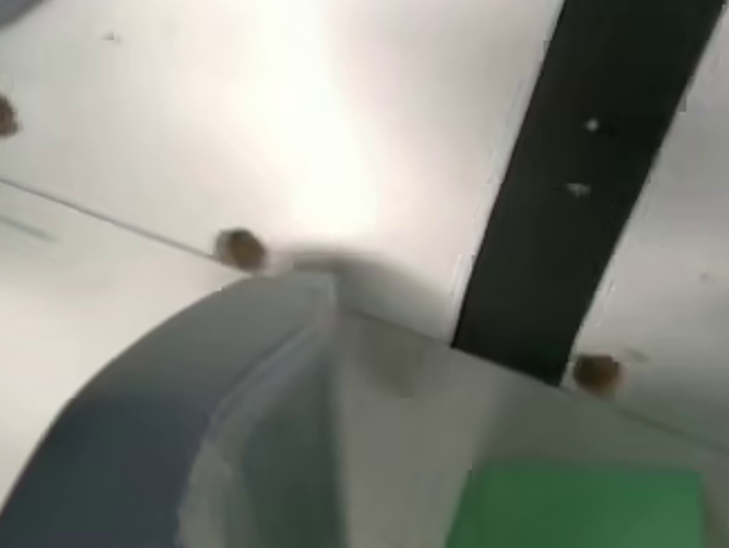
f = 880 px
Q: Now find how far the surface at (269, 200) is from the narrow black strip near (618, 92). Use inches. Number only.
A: 2.3
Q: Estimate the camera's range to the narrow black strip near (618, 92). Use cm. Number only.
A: 12.6
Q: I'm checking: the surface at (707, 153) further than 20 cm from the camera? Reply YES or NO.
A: NO
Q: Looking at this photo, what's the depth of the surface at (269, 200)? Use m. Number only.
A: 0.150
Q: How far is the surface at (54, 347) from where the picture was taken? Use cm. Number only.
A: 18.0
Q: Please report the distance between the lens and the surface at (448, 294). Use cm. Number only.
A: 14.8
